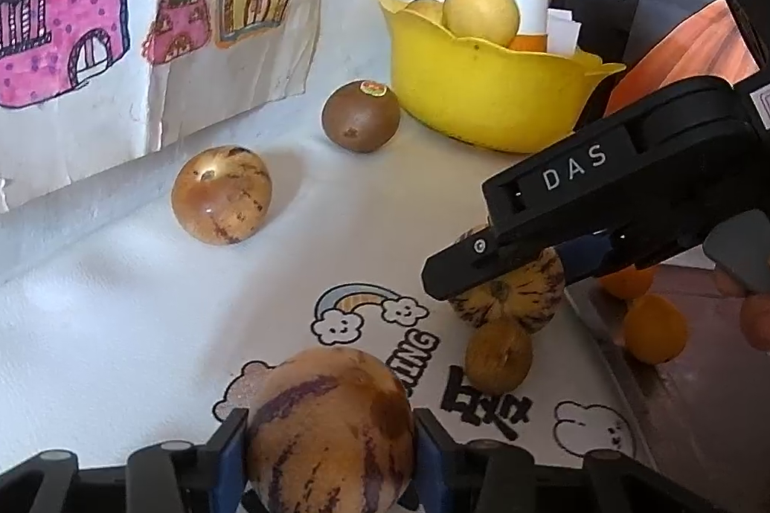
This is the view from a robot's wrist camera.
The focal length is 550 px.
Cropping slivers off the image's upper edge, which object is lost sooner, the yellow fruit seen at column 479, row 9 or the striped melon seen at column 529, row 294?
The yellow fruit.
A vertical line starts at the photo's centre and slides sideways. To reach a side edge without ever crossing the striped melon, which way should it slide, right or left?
Left.
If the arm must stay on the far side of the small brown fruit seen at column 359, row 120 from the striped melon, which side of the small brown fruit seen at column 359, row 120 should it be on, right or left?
Left.
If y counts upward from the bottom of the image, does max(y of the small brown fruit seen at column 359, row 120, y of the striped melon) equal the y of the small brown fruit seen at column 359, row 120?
Yes.
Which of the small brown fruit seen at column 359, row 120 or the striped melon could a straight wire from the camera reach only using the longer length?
The small brown fruit.
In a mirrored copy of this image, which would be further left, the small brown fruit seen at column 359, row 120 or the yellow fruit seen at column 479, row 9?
The yellow fruit.
